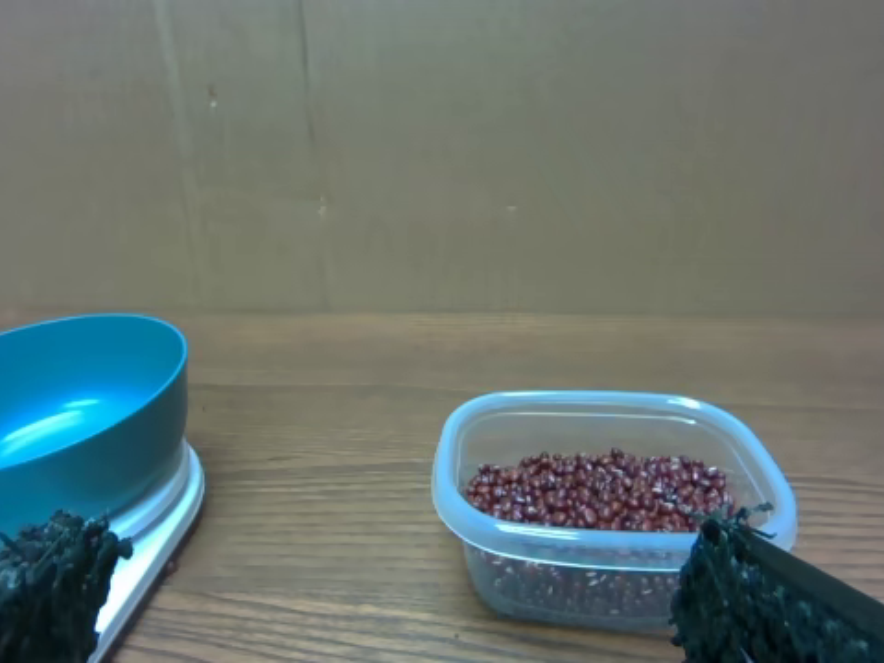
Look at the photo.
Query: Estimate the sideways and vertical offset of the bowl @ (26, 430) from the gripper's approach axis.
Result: left 24.5 cm and down 14.7 cm
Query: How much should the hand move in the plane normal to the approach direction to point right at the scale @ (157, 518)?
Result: left 13.9 cm and down 16.4 cm
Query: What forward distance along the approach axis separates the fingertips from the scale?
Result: 18.6 cm
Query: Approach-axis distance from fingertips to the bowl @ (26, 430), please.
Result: 24.8 cm
